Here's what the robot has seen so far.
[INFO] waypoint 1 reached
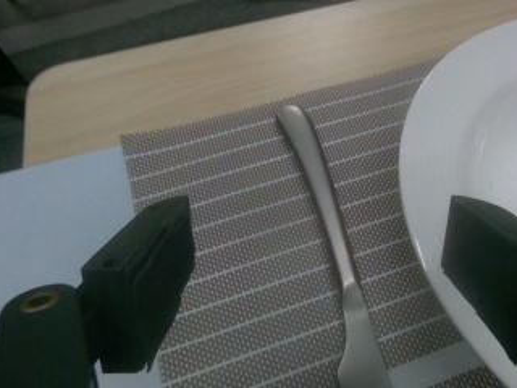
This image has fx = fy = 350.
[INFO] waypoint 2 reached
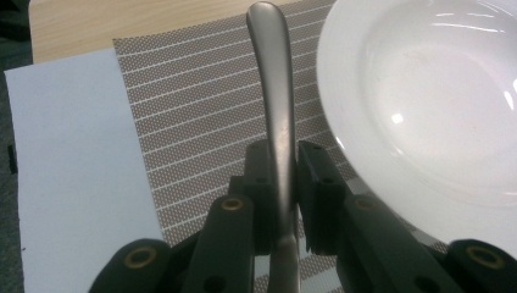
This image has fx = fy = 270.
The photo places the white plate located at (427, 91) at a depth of one hundred ninety-five millimetres.
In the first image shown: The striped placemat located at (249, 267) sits one hundred sixty-seven millimetres from the camera.
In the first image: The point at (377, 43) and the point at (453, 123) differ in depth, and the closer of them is the point at (453, 123).
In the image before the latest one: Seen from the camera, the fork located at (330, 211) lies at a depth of one hundred seventy-one millimetres.
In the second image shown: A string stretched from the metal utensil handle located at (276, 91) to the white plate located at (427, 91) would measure one hundred fifty-six millimetres.
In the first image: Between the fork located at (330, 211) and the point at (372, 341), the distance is sixty-two millimetres.
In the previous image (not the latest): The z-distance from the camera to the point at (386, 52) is two hundred thirty-nine millimetres.
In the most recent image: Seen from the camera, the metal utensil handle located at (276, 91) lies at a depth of ninety-five millimetres.
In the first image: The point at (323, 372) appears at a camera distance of one hundred forty-six millimetres.
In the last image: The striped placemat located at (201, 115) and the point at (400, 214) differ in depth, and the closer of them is the point at (400, 214).
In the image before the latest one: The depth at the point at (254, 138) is one hundred ninety-six millimetres.
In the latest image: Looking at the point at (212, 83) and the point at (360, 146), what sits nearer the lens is the point at (360, 146).
